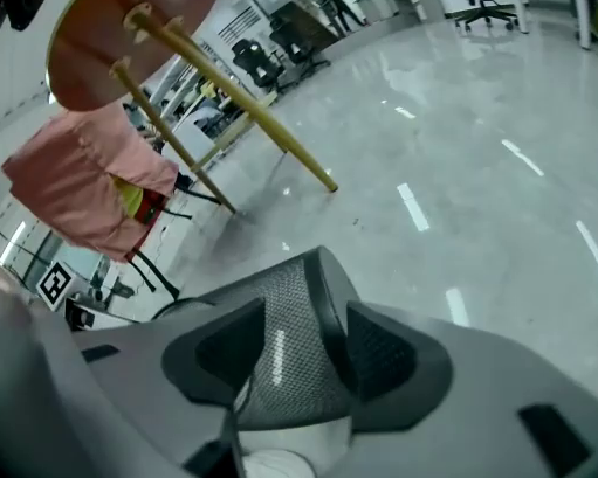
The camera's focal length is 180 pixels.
How far is the spot at pixel x=343, y=115 from where the picture was taken? I need it in centimeters. roughly 68.4 cm
If I'm looking through this camera, how far away is the spot at pixel x=266, y=123? I need it in centimeters. roughly 33.6 cm
Estimate how far from the lens the spot at pixel x=363, y=149 is. I need it in centimeters. roughly 47.5 cm
Is the spot at pixel x=213, y=213 farther from the camera than the spot at pixel x=206, y=88? no
Quick one: depth of the spot at pixel x=275, y=75? I need it in centimeters. roughly 199.5 cm
Between the spot at pixel x=213, y=213 and the spot at pixel x=275, y=75, how far is it? I need it in centimeters. roughly 252.4 cm
Depth estimate for the spot at pixel x=205, y=91, please. I need it in centimeters. roughly 227.9 cm
distance the spot at pixel x=363, y=149 and the spot at pixel x=205, y=91
I need it in centimeters. roughly 345.7 cm
